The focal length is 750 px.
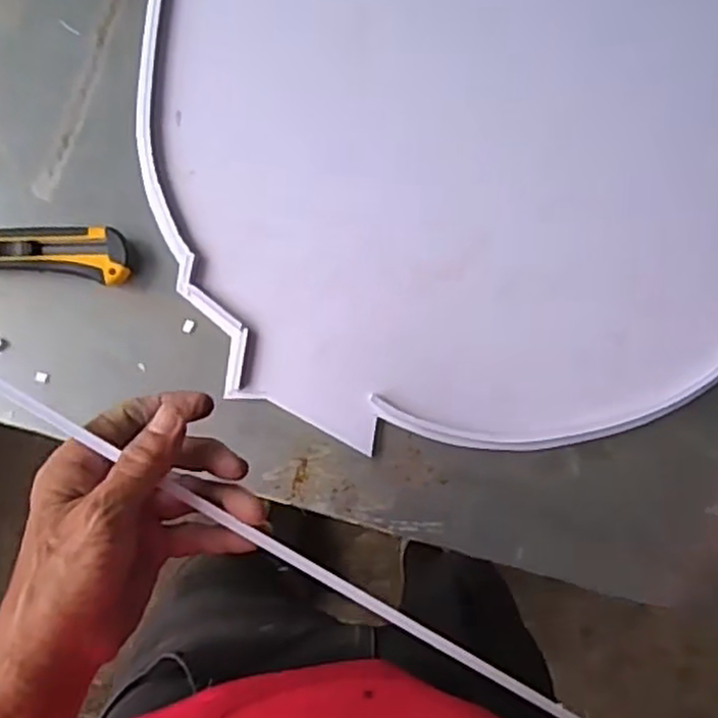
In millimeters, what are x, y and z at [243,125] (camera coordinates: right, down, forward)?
(-88, -179, 577)

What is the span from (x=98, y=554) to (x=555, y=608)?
104.9 centimetres

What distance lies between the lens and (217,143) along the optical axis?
22.62 inches

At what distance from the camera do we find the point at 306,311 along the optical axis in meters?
0.56

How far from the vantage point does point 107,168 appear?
1.882 feet

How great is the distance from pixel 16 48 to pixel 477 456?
47.5 centimetres

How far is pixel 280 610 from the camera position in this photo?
58.3cm

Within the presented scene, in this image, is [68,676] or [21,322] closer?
[68,676]

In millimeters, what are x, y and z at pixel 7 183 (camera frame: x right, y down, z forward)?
(-263, -132, 572)

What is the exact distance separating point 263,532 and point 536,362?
10.69 inches

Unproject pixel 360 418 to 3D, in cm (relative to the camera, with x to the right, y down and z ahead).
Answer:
(0.2, 4.4, 55.8)

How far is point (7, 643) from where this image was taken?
0.34 m

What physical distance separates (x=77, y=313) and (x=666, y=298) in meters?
0.45

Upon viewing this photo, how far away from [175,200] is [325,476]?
23.7 cm

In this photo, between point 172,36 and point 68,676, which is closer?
point 68,676

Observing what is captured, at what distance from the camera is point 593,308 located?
56.9cm

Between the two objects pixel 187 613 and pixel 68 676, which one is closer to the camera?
pixel 68 676

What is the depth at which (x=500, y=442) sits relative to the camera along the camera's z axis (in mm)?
562

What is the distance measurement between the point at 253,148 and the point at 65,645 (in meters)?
0.38

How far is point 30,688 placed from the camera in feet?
1.10

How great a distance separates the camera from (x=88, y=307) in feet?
1.85
